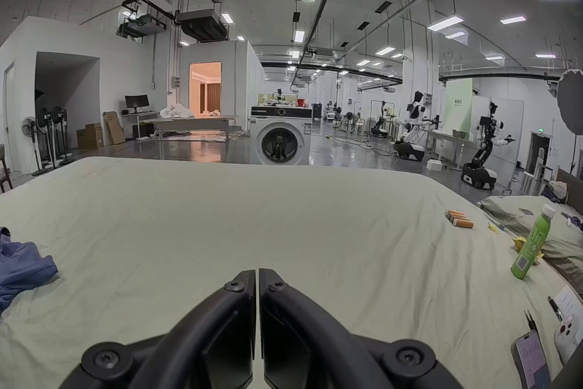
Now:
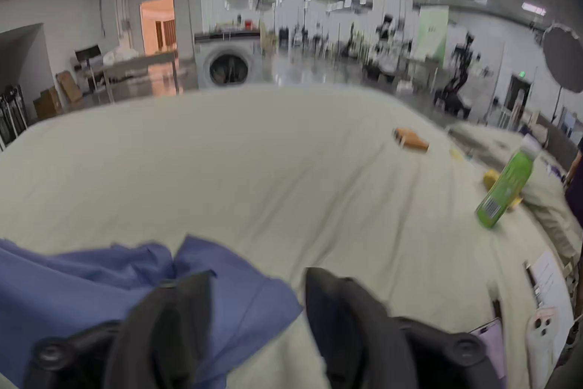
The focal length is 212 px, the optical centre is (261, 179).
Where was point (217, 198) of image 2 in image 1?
[344, 268]
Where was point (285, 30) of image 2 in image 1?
[318, 106]
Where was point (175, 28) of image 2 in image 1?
[220, 93]
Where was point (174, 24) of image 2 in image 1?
[219, 88]
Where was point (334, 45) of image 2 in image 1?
[366, 123]
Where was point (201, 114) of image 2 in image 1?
[289, 190]
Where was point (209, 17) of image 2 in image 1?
[252, 87]
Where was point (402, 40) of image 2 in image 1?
[430, 115]
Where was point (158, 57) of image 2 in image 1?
[212, 122]
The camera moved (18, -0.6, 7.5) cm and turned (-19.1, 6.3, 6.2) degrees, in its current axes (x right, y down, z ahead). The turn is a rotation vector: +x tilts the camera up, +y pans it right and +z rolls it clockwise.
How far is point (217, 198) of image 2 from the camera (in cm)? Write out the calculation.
Same point in image 1: (344, 268)
Lens distortion: too large to triangulate
Depth ≈ 30.2 cm
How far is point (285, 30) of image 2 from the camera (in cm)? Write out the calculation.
Same point in image 1: (318, 106)
Lens distortion: too large to triangulate
Depth ≈ 608.2 cm
